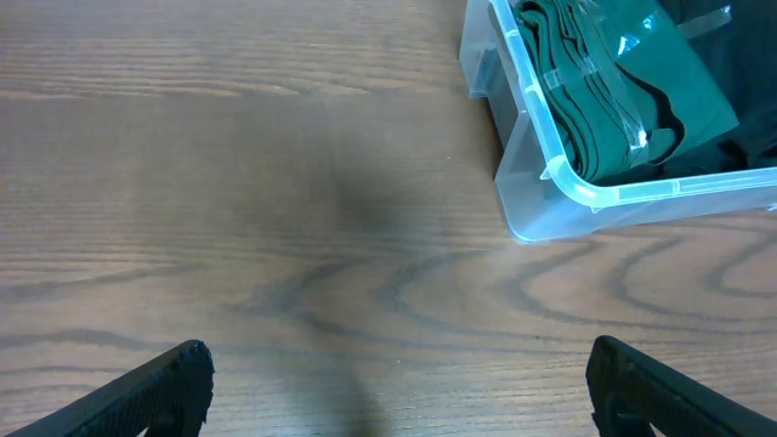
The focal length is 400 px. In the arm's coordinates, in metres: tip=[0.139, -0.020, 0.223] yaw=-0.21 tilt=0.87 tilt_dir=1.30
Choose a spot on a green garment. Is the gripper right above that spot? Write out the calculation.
Green garment: at (619, 84)
Spot straight below the gripper: (365, 381)
Offset right in the picture ≈ 0.170 m
Offset up in the picture ≈ 0.195 m
Picture right, in the arm's axes = (cos(yaw), sin(yaw)) = (cos(-0.21), sin(-0.21)) = (0.978, -0.208)
Picture up, in the arm's axes = (-sin(yaw), cos(yaw)) = (0.208, 0.978)
Move = offset right × picture right + offset up × picture up = 0.170 × (0.978, -0.208) + 0.195 × (0.208, 0.978) = (0.207, 0.155) m
Target = tip + move = (0.139, -0.020) + (0.207, 0.155) = (0.346, 0.135) m
Length of the move = √(0.207² + 0.155²) = 0.259 m
Lined up (within 0.02 m)? 0.259 ≥ 0.02, so no
